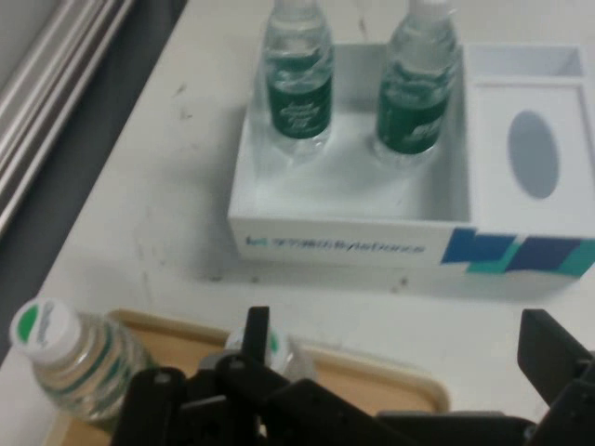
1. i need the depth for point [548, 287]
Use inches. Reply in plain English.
The depth is 19.3 inches.
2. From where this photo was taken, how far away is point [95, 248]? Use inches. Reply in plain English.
Roughly 21.1 inches from the viewpoint.
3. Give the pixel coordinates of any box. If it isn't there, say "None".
[334, 243]
